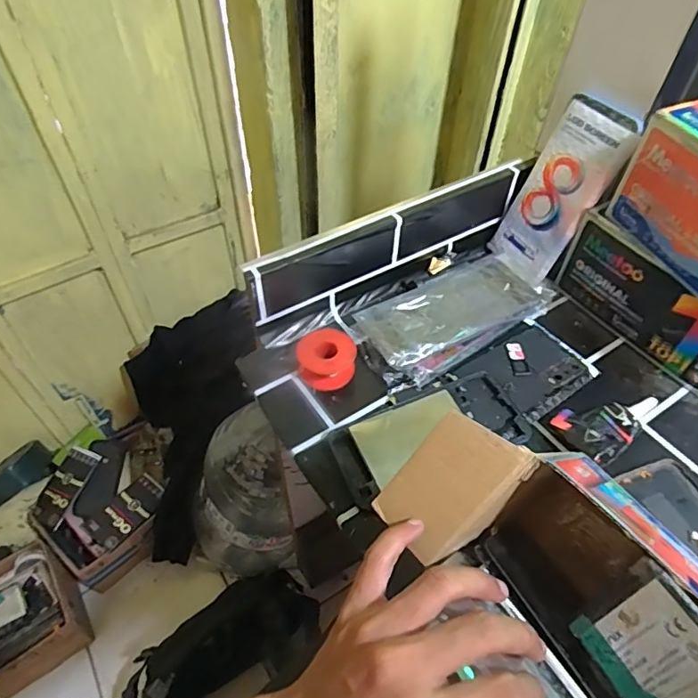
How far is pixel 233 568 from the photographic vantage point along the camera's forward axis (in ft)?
3.442

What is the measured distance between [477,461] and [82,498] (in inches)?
40.06

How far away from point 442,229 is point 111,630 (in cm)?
103.2

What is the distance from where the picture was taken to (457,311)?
496 mm

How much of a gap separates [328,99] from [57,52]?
1.328 feet

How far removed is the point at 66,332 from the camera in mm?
1005

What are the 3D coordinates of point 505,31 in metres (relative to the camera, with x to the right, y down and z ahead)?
(0.233, -0.476, 0.787)

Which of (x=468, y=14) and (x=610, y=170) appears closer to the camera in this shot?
(x=610, y=170)

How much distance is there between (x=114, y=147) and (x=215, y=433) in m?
0.531

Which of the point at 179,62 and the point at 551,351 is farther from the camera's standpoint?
the point at 179,62

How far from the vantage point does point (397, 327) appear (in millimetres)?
479

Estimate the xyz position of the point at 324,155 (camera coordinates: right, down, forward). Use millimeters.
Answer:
(-40, -310, 823)

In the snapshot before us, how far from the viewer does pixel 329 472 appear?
16.41 inches

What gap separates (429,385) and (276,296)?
0.162 meters

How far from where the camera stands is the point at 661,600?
230mm

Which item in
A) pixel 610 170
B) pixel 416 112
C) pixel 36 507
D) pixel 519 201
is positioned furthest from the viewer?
pixel 36 507

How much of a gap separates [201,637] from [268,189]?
841 mm

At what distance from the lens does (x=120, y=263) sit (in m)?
0.972

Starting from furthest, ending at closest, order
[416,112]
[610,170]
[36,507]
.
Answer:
[36,507] → [416,112] → [610,170]

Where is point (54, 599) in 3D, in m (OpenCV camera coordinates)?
(-0.563, 0.479, 0.940)

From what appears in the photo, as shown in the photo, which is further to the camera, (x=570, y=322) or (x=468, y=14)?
(x=468, y=14)

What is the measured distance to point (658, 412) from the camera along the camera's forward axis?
460mm

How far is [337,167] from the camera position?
2.902 feet
